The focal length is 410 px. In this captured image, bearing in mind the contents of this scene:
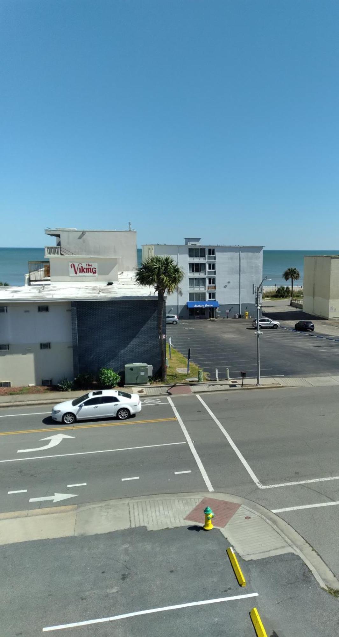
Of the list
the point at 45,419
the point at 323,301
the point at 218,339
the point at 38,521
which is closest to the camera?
the point at 38,521

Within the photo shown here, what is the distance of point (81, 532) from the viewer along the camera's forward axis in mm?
11242

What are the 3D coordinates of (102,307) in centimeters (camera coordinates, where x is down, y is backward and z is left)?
(-72, -2619, 423)

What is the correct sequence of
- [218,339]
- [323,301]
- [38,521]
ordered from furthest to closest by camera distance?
[323,301] > [218,339] > [38,521]

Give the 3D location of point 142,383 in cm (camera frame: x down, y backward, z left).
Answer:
(415, -2641, 173)

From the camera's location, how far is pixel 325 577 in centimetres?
924

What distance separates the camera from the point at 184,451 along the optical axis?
641 inches

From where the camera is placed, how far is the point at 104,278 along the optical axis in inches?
1364

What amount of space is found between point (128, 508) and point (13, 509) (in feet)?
11.5

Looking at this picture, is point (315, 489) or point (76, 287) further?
point (76, 287)

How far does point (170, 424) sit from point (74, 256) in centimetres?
2022

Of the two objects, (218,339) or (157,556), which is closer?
(157,556)

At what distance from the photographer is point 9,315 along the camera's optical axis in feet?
84.1

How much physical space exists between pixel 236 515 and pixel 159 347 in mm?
16455

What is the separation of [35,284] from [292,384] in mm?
21383

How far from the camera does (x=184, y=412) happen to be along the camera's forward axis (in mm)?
21234

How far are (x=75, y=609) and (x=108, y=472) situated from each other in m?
6.26

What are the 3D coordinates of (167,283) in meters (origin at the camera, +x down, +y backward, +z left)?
(-2.10, -24.56, 0.11)

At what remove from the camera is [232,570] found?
31.2 ft

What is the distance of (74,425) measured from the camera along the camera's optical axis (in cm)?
1966

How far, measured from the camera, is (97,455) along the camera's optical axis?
16.1m

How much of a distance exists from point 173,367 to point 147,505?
18907 mm

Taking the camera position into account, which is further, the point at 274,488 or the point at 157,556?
the point at 274,488
